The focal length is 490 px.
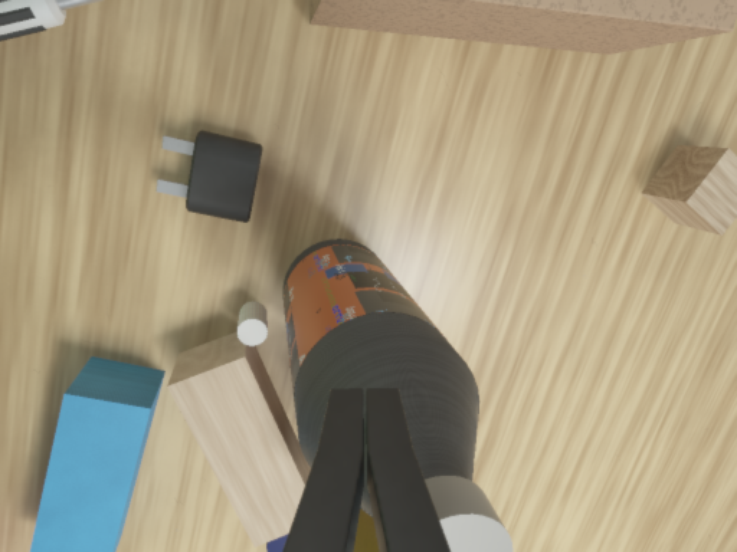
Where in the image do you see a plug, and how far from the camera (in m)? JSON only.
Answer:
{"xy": [216, 176], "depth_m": 0.245}

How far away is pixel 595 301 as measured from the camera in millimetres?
342

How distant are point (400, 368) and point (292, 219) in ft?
0.504

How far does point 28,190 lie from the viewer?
0.823 ft

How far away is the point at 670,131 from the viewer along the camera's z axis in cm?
31.4

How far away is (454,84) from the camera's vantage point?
278 mm

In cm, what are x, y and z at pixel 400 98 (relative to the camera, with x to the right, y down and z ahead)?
(1.8, -10.0, 27.4)

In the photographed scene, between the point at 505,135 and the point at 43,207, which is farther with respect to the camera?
the point at 505,135

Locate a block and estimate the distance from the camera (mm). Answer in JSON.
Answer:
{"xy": [242, 433], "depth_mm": 274}

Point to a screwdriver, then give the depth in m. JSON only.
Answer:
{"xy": [33, 16], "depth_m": 0.216}

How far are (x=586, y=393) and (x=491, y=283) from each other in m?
0.124

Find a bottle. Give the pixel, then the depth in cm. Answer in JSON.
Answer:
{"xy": [387, 350], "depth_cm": 15.7}

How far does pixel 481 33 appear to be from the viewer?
251 millimetres

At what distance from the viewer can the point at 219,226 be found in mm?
275

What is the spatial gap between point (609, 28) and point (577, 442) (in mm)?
292

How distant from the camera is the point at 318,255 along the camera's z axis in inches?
10.47

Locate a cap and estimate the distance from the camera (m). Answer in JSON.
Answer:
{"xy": [252, 324], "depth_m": 0.268}

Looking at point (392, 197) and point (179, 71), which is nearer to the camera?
point (179, 71)

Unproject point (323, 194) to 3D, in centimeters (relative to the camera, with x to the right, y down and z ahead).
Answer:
(-2.6, -4.7, 28.2)

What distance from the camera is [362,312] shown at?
0.182 metres

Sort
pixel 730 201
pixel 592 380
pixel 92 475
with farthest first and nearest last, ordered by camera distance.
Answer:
1. pixel 592 380
2. pixel 730 201
3. pixel 92 475

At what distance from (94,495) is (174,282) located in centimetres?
12.2
